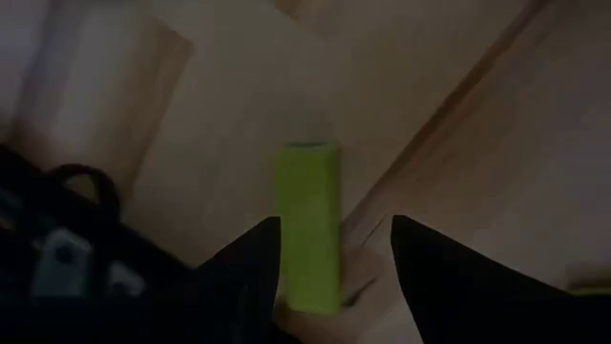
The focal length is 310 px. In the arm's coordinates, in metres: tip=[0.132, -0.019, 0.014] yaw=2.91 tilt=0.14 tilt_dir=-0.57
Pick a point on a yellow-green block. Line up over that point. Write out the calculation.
Yellow-green block: at (307, 225)
Where the gripper would land: (338, 206)
Gap right in the image ≈ -0.013 m
Gap up in the image ≈ -0.007 m
Image right, in the arm's axes = (cos(yaw), sin(yaw)) = (cos(2.91), sin(2.91)) = (-0.973, 0.230)
Image up, in the arm's axes = (-sin(yaw), cos(yaw)) = (-0.230, -0.973)
Move = gap right · image right + gap up · image up = -0.013 · (-0.973, 0.230) + (-0.007) · (-0.230, -0.973) = (0.014, 0.004) m
Goal = tip + move = (0.132, -0.019) + (0.014, 0.004) = (0.146, -0.015) m
Distance to move = √(0.014² + 0.004²) = 0.015 m
Lined up before the move (within 0.02 m)? 0.015 < 0.02, so yes
